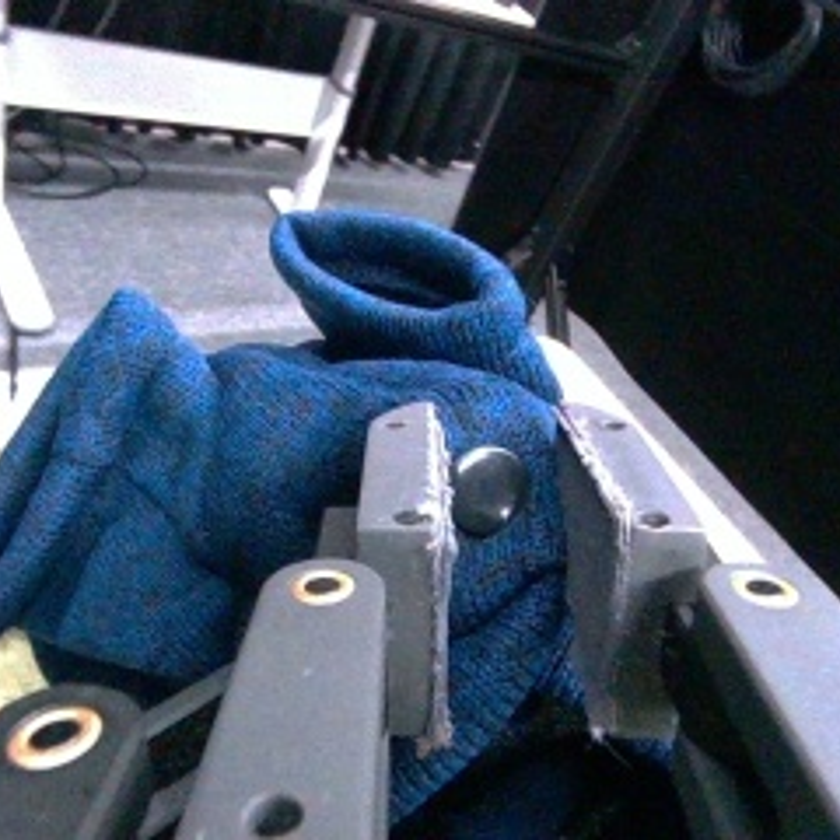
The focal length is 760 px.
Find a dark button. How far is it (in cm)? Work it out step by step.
Location: (488, 484)
Edge pixels: (490, 446), (490, 533)
Size in pixels = 533 - 446 = 87 px
Physical size ≈ 1.2 cm
Depth = focal length × physical size / size in pixels = 760 × 1.2 / 87 = 10.5 cm
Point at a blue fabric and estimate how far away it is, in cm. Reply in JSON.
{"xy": [215, 474], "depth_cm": 12.2}
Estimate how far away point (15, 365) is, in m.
1.377
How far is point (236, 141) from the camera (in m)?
2.280
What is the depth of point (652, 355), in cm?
171.0
